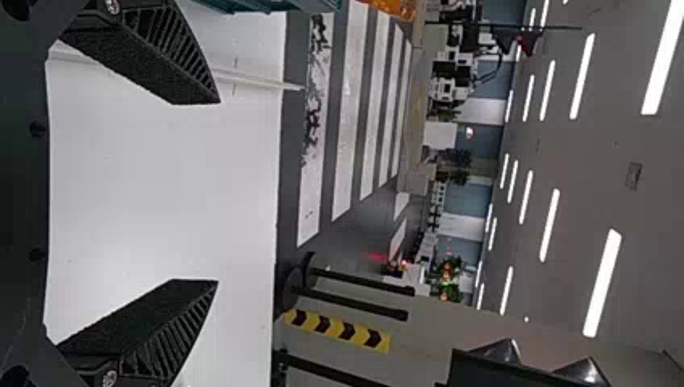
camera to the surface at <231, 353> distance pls 60 cm
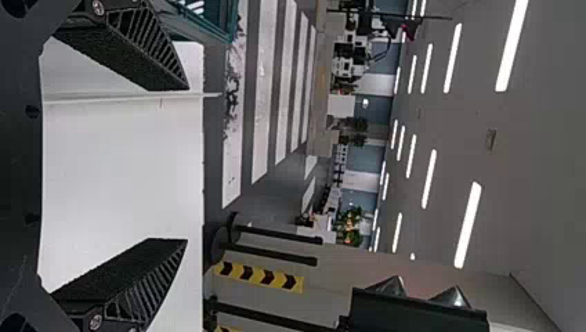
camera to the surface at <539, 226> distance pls 253 cm
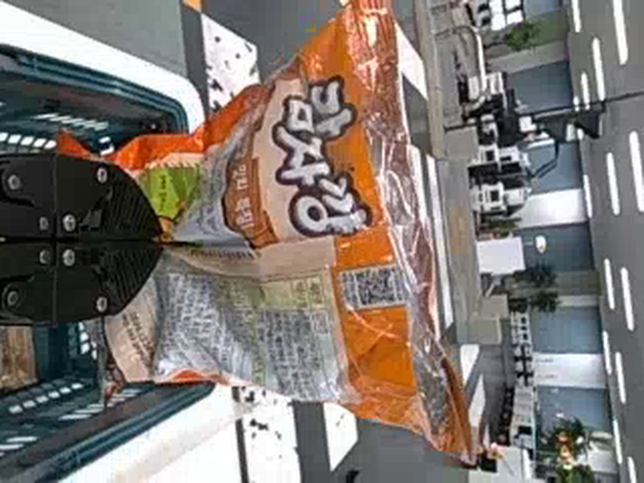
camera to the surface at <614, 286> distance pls 1029 cm
